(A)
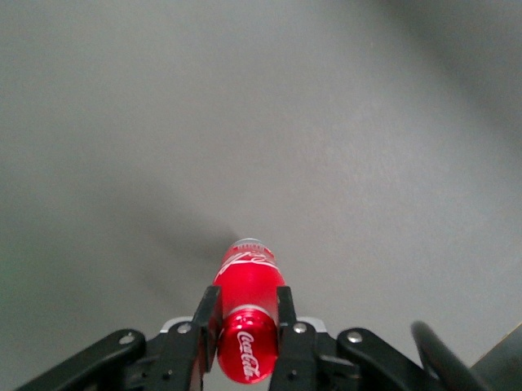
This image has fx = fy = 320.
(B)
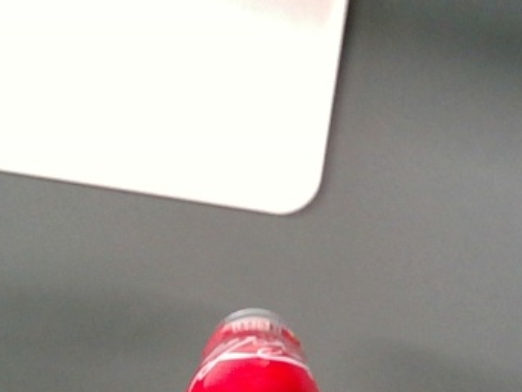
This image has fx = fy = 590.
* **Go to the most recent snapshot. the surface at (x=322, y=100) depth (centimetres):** 49.4
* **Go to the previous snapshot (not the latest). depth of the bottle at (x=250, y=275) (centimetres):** 17.8
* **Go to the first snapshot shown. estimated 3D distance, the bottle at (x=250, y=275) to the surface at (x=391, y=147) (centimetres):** 31.6
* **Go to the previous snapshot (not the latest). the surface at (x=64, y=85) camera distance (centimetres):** 41.7
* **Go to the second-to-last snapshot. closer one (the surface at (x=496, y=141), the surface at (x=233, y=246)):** surface at (x=233, y=246)
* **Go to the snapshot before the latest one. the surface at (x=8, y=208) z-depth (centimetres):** 42.0
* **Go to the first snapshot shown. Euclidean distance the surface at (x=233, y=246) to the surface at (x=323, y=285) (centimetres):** 21.2
